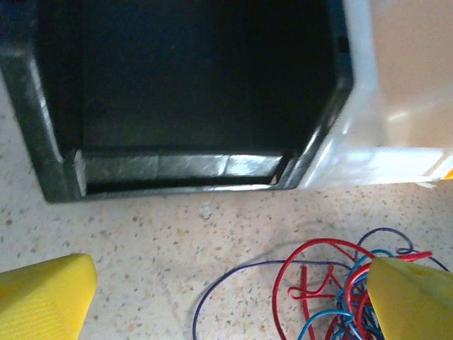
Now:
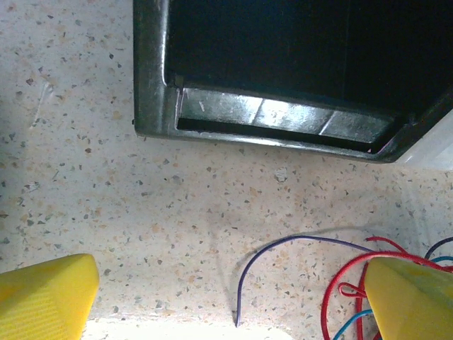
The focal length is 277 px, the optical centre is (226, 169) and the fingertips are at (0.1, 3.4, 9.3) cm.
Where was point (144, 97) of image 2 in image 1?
[44, 174]
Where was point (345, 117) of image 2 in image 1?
[240, 159]
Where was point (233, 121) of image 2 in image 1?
[139, 178]
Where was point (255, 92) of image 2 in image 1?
[150, 152]
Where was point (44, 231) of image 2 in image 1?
out of view
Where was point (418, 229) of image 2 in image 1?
[341, 238]
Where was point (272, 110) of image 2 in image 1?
[171, 164]
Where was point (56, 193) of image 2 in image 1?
out of view
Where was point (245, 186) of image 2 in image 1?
[172, 229]
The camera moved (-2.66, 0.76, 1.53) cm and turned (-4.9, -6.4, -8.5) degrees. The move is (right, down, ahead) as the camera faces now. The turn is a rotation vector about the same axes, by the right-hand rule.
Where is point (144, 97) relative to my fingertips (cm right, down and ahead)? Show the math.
Match in image 1: (44, 174)
Lens distortion: small
Corrected for the turn = (44, 174) rotated by (4.9, 6.4, 8.5) degrees = (87, 128)
Shift in x = 87 − 144 = -57 px
Pixels from centre = 87 − 226 = -139 px
Depth = (focal length × move right − pixels from centre × move ahead) / shift = (277 × (-2.66) − (-139) × 1.53) / (-57) = (-736.82 − (-212.67)) / (-57) = -524.15 / (-57) = 9.2 cm
Right of the camera = (x − centre x) × depth / focal length = (144 − 226) × 9.2 / 277 = -2.7 cm
Down from the camera = (y − centre y) × depth / focal length = (97 − 169) × 9.2 / 277 = -2.4 cm
From the fingertips = (right, down, depth) − fingertips = (-2.7, -2.4, 9.2) − (0.1, 3.4, 9.3) = (-2.8, -5.8, -0.1) cm
Between the fingers? no
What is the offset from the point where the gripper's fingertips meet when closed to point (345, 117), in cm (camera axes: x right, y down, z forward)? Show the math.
Match in image 1: (240, 159)
Lens distortion: small
Corrected for the turn = (240, 159) rotated by (4.9, 6.4, 8.5) degrees = (275, 139)
Shift in x = 275 − 345 = -70 px
Pixels from centre = 275 − 226 = 49 px
Depth = (focal length × move right − pixels from centre × move ahead) / shift = (277 × (-2.66) − 49 × 1.53) / (-70) = (-736.82 − 74.97) / (-70) = -811.79 / (-70) = 11.6 cm
Right of the camera = (x − centre x) × depth / focal length = (345 − 226) × 11.6 / 277 = 5.0 cm
Down from the camera = (y − centre y) × depth / focal length = (117 − 169) × 11.6 / 277 = -2.2 cm
From the fingertips = (right, down, depth) − fingertips = (5.0, -2.2, 11.6) − (0.1, 3.4, 9.3) = (4.9, -5.6, 2.3) cm
Between the fingers? no
